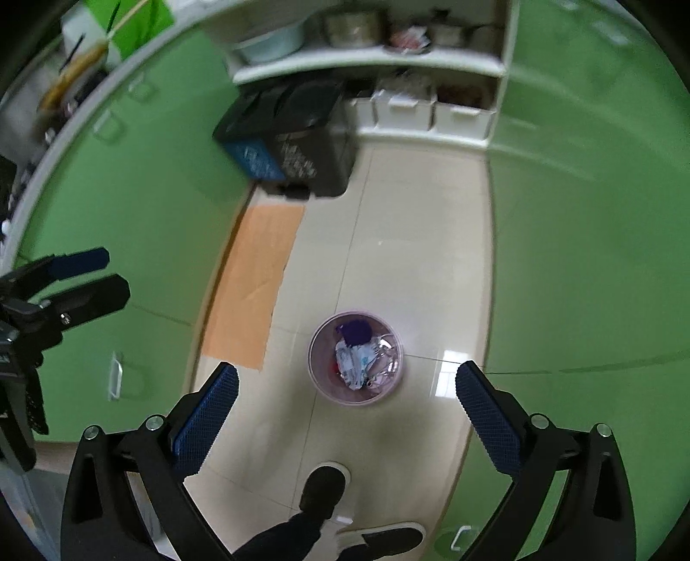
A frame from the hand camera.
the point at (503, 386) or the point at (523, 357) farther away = the point at (503, 386)
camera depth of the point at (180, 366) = 76.4 cm
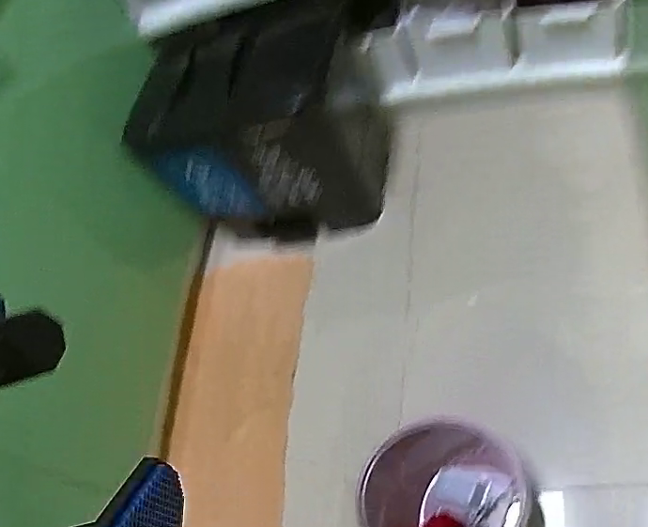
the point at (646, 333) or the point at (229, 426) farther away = the point at (229, 426)
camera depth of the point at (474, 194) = 108.8 cm
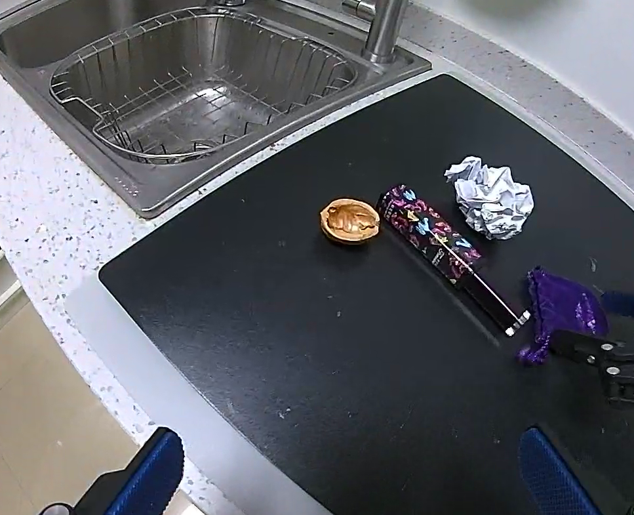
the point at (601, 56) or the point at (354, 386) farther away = the point at (601, 56)
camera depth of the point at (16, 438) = 81.8 cm
